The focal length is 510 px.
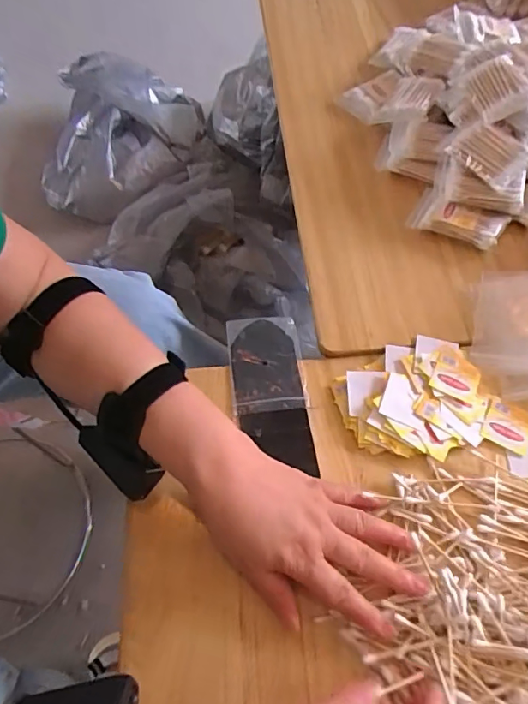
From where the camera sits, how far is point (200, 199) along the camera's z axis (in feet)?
3.402

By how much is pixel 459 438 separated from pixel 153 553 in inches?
10.37

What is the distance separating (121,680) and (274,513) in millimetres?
138

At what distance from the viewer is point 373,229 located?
555 mm

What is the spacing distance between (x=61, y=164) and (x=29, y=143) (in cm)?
39.8

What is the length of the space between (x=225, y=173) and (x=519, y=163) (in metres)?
0.811

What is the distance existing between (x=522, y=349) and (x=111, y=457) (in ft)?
1.191

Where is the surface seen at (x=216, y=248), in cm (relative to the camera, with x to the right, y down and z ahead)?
(-10.4, -22.6, 110.8)

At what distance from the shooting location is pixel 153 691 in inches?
13.38

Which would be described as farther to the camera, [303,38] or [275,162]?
[275,162]

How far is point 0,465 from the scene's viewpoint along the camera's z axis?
98.1cm

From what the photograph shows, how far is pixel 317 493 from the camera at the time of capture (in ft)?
1.249

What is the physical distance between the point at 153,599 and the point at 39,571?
613 millimetres

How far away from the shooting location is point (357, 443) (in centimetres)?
42.8

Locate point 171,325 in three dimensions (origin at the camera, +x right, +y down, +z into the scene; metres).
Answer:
(-0.098, -0.029, 0.536)

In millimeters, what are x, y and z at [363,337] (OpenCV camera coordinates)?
(94, -14, 478)

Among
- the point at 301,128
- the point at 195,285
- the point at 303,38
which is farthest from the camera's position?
the point at 195,285

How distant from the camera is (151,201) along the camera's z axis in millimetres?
1112

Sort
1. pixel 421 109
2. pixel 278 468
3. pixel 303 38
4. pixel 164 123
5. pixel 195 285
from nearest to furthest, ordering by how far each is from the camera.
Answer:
1. pixel 278 468
2. pixel 421 109
3. pixel 303 38
4. pixel 195 285
5. pixel 164 123

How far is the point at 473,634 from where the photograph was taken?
332 mm

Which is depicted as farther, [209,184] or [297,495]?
[209,184]

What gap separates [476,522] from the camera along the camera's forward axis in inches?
15.13

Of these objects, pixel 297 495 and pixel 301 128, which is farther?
pixel 301 128
